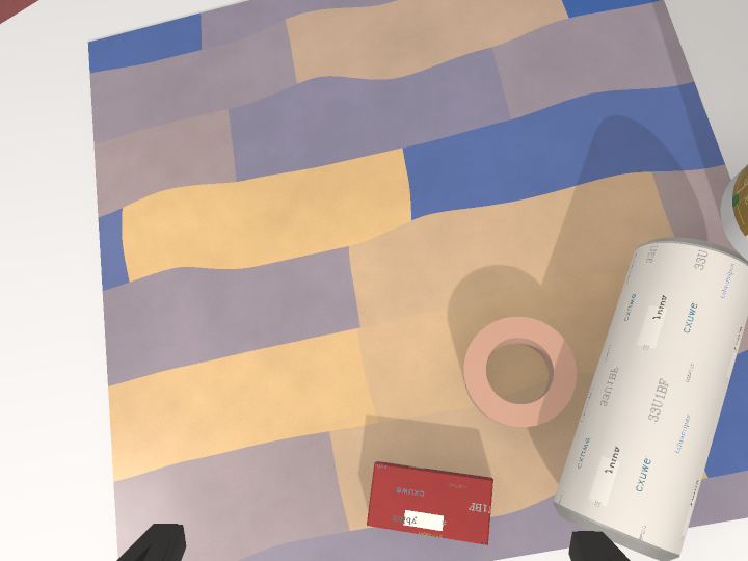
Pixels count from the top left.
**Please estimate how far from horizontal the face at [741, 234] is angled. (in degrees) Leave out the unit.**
89

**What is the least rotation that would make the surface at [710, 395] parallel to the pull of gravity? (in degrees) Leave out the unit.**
54

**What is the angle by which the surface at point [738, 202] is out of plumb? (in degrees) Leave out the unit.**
0

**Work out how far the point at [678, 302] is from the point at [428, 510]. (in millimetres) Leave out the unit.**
147

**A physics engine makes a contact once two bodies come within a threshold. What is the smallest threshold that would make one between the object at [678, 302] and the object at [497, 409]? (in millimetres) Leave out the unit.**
7

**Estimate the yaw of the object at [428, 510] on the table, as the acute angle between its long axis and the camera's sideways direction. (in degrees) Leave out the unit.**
8

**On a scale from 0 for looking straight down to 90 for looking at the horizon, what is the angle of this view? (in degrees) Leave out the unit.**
17

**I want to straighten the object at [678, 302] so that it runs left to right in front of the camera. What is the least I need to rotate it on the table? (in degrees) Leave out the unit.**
68

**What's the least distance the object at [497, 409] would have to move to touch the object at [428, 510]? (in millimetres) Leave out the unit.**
26

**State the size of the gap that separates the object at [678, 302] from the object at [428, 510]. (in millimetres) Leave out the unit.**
28

